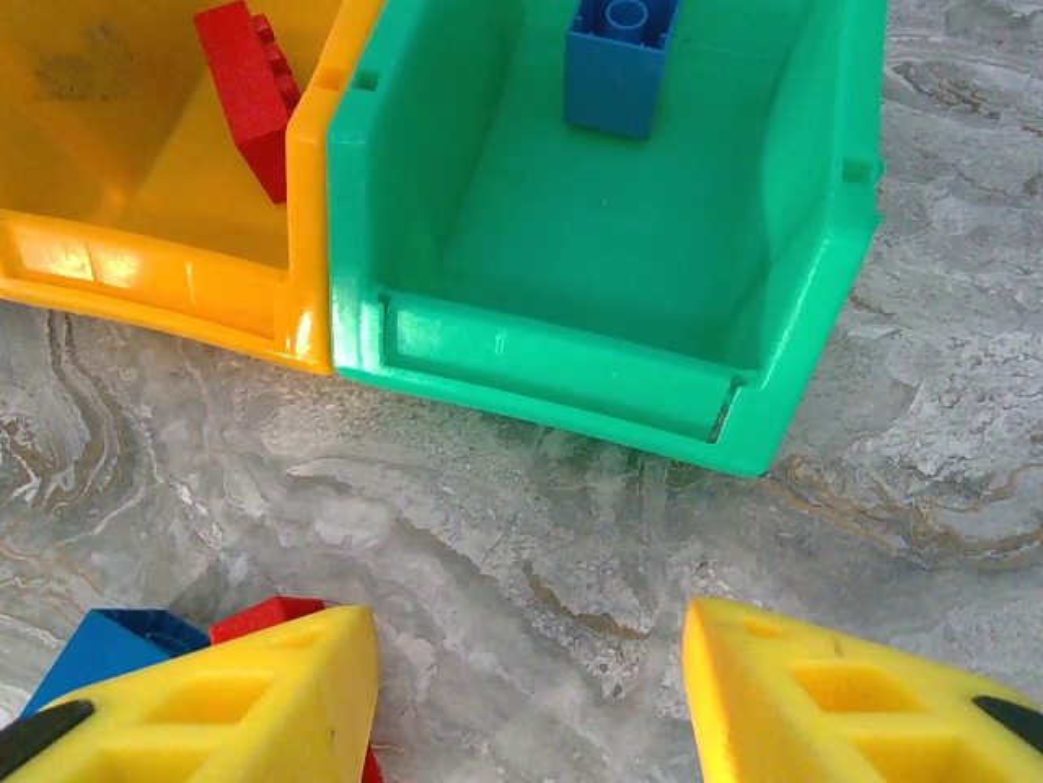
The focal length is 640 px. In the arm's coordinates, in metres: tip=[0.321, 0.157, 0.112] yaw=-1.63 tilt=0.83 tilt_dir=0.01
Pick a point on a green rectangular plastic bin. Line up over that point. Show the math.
Green rectangular plastic bin: at (540, 353)
Spot straight below the gripper: (555, 641)
Gap right in the image ~ 0.000 m
Gap up in the image ~ 0.068 m
Image right, in the arm's axes = (cos(yaw), sin(yaw)) = (cos(-1.63), sin(-1.63)) = (-0.059, -0.998)
Image up, in the arm's axes = (-sin(yaw), cos(yaw)) = (0.998, -0.059)
Move = gap right * image right + gap up * image up = 0.000 * (-0.059, -0.998) + 0.068 * (0.998, -0.059) = (0.068, -0.004) m
Target = tip + move = (0.321, 0.157) + (0.068, -0.004) = (0.389, 0.153) m
Length of the move = sqrt(0.068**2 + (-0.004)**2) = 0.068 m
Lined up already (within 0.02 m)? 0.068 >= 0.02, so no
